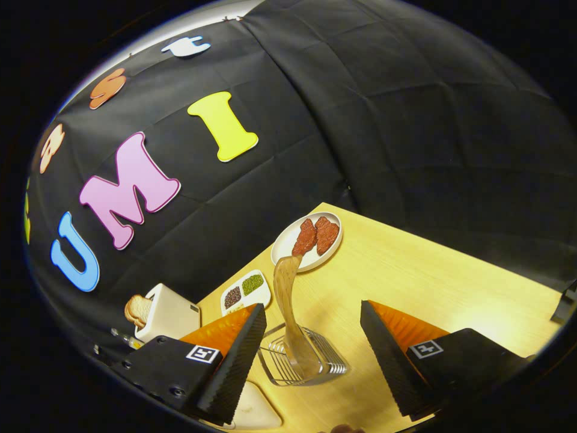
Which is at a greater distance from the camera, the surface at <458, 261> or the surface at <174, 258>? surface at <174, 258>
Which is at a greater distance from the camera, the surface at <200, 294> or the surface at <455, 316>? surface at <200, 294>
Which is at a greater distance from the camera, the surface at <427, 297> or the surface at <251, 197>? surface at <251, 197>
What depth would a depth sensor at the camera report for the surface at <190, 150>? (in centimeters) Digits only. 58.2
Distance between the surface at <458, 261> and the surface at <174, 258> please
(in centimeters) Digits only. 79.9
